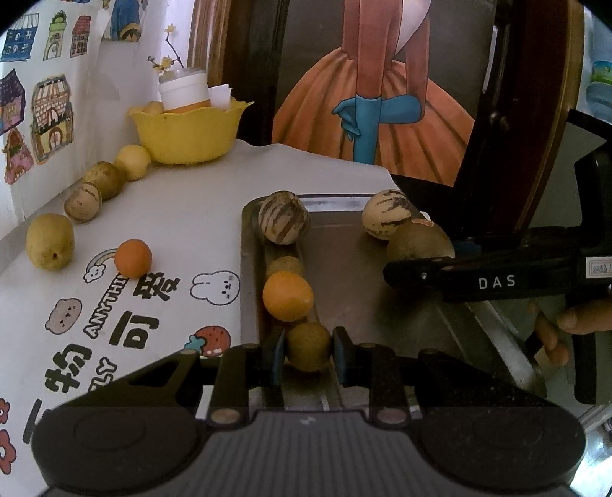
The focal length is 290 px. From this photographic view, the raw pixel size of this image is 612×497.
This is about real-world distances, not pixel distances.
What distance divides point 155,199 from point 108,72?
24.6 cm

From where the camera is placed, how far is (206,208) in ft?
1.023

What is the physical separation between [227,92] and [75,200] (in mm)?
323

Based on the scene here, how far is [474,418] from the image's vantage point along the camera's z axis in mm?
51

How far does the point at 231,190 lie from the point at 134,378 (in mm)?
322

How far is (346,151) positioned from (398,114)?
19.2 centimetres

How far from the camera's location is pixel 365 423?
57 millimetres

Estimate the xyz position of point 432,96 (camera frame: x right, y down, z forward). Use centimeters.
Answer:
(35.7, -48.4, 65.3)

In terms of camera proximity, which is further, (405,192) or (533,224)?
(405,192)

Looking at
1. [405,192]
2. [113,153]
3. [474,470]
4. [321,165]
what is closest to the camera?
[474,470]

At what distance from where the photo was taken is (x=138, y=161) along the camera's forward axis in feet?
1.119

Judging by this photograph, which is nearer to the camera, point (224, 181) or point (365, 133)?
point (224, 181)

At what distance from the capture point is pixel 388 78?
2.067 ft

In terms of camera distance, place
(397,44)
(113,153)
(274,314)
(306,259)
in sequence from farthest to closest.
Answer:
(397,44), (113,153), (306,259), (274,314)

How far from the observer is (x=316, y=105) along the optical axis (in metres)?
0.688

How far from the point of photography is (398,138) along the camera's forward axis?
741 millimetres

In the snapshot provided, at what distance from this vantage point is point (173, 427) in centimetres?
5.1

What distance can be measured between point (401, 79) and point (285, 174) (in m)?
0.513

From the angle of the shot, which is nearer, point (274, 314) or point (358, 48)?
point (274, 314)

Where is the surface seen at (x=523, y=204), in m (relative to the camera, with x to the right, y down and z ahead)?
(0.621, -0.176, 0.632)

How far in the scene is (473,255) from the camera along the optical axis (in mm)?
149

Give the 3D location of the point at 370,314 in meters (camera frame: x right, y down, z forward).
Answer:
(0.048, 0.038, 0.211)

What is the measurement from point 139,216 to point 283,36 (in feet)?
2.042
